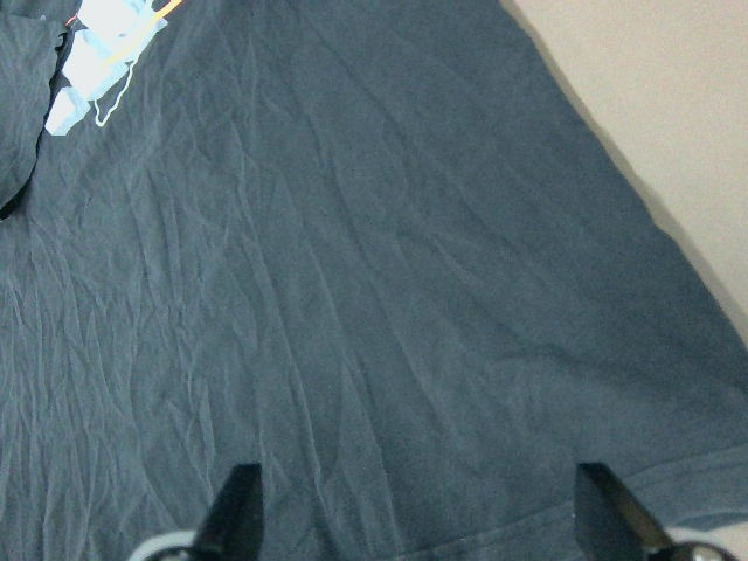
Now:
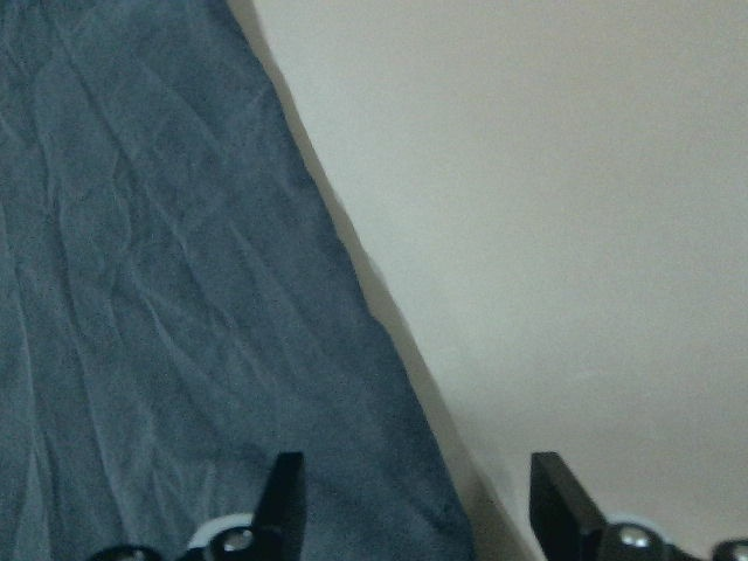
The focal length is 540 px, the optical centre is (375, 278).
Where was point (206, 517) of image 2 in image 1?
[520, 401]
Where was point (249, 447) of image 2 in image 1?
[552, 346]
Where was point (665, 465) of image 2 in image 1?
out of view
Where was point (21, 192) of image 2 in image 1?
[296, 158]
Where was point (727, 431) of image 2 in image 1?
out of view
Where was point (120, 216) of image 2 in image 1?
[397, 169]
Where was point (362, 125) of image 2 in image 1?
[628, 67]
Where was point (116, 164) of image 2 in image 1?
[385, 125]
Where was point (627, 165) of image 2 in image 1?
out of view
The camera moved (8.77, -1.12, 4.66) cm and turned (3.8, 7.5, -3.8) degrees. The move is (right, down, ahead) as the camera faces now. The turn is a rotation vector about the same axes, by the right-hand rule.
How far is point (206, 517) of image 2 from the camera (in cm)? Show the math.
In image 1: (520, 401)
Lens distortion: small
Corrected for the turn = (520, 401) rotated by (-3.8, -7.5, 3.8) degrees = (439, 443)
Disparity in x = 439 - 206 = 233 px
Pixels from centre = 439 - 375 = 64 px
Depth = (focal length × move right - pixels from centre × move ahead) / disparity = (540 × 8.77 - 64 × 4.66) / 233 = (4735.8 - 298.24) / 233 = 4437.56 / 233 = 19.0 cm
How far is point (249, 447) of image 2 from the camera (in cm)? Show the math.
In image 1: (552, 346)
Lens distortion: small
Corrected for the turn = (552, 346) rotated by (-3.8, -7.5, 3.8) degrees = (472, 389)
Disparity in x = 472 - 249 = 223 px
Pixels from centre = 472 - 375 = 97 px
Depth = (focal length × move right - pixels from centre × move ahead) / disparity = (540 × 8.77 - 97 × 4.66) / 223 = (4735.8 - 452.02) / 223 = 4283.78 / 223 = 19.2 cm
